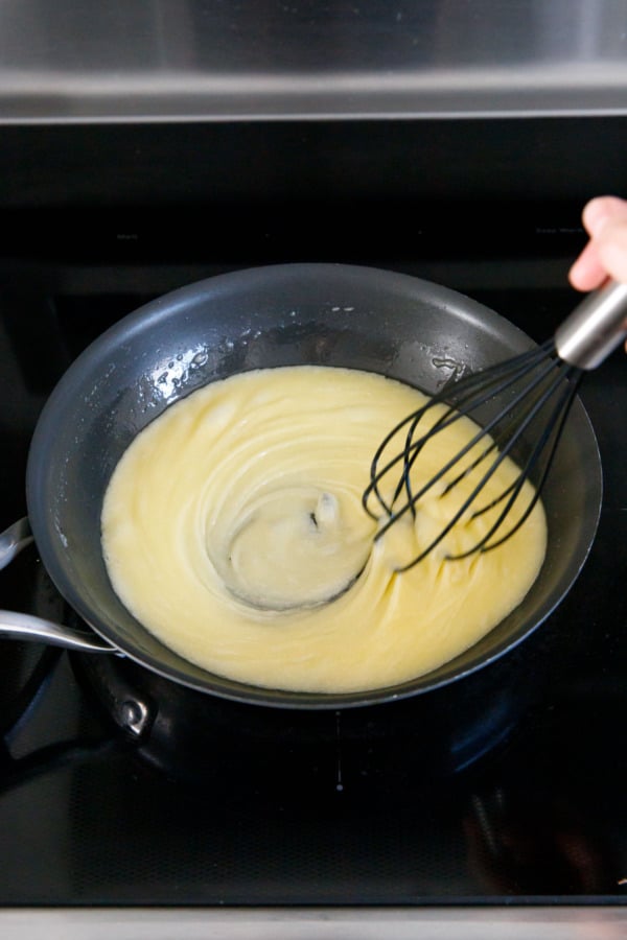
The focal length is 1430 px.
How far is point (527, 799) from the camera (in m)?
0.582
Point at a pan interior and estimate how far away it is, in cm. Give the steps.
Position in the image: (274, 339)
Edges: (36, 440), (583, 415)
Span in the image = sqrt((583 - 36)**2 + (440 - 415)**2) = 548 px
True span ~ 27.0 cm
Distance from the camera = focal length * true span / span in the image = 1430 * 27.0 / 548 = 70.5 cm
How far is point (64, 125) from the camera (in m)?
0.748
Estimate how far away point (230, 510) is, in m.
0.687
